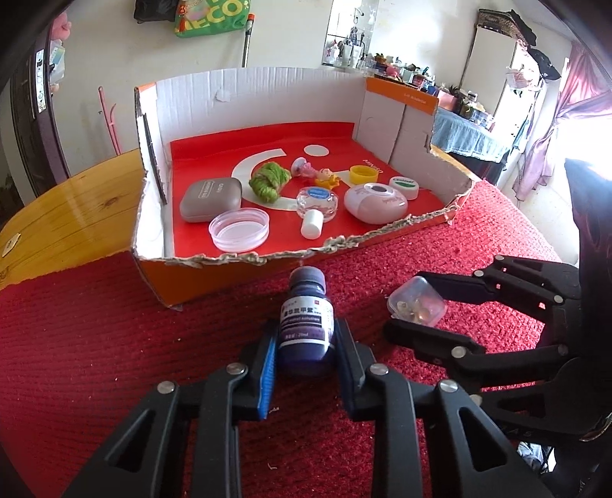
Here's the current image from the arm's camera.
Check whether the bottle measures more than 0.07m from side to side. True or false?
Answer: False
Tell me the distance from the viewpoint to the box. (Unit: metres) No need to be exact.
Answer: Approx. 0.12m
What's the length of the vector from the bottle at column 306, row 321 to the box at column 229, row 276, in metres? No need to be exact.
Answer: Approx. 0.05m
